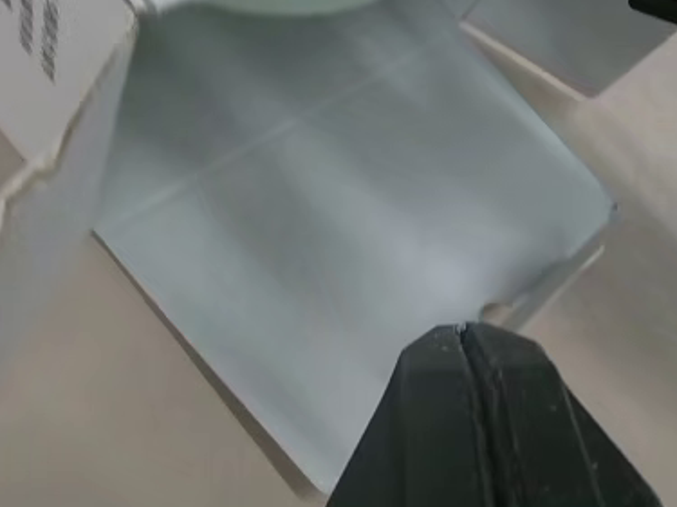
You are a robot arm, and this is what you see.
Operator: i need the depth for the spot at x=295, y=414
Use a full sentence.
Robot: Measured from the camera, the spot at x=295, y=414 is 18.8 cm away.
Operator: In this picture, how far from the camera is the spot at x=138, y=233? Use a full sentence.
Robot: The camera is separated from the spot at x=138, y=233 by 19.0 cm.
Operator: Depth to the spot at x=74, y=397, please. Use a full sentence.
Robot: Measured from the camera, the spot at x=74, y=397 is 17.1 cm away.
Operator: Tell me the distance between the spot at x=638, y=6 and the spot at x=217, y=388. Use a full sentence.
Robot: The distance separating the spot at x=638, y=6 and the spot at x=217, y=388 is roughly 14.2 cm.
Operator: How far does the spot at x=349, y=359 sit from the spot at x=138, y=233? Use a full sentence.
Robot: Between the spot at x=138, y=233 and the spot at x=349, y=359, the distance is 6.5 cm.
Operator: Compare the depth of the spot at x=580, y=309 and the spot at x=349, y=359; which is closer to the camera? Use a full sentence.
Robot: Looking at the spot at x=580, y=309 and the spot at x=349, y=359, the camera sits closer to the spot at x=349, y=359.
Operator: Distance, the spot at x=580, y=309 to the spot at x=295, y=414? Use a full sentence.
Robot: Taking depth into account, the spot at x=580, y=309 and the spot at x=295, y=414 are 11.1 cm apart.
